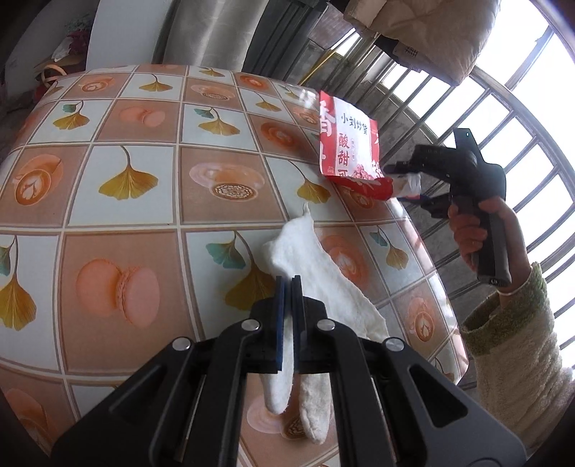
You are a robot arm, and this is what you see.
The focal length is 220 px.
how far away is the surface at [127, 264] from the white cloth at [306, 259]
[A] 5.2 inches [B] 9.8 inches
Answer: [A] 5.2 inches
how far is it the surface at [152, 274] to the surface at [256, 300]
[A] 2.9 inches [B] 1.4 inches
Answer: [A] 2.9 inches
Along the viewing direction, how far away is the white cloth at [306, 259]?
[A] 11.1 inches [B] 6.8 inches [C] 4.1 inches
Answer: [B] 6.8 inches
How much is the distance from the surface at [231, 311] to the surface at [373, 65]?
[A] 115.6 inches [B] 62.2 inches
Answer: [B] 62.2 inches
In this picture, how far from the camera is the surface at [256, 300]?
[A] 1.1 inches [B] 1.9 inches [C] 5.8 inches [D] 3.4 inches
Answer: [C] 5.8 inches
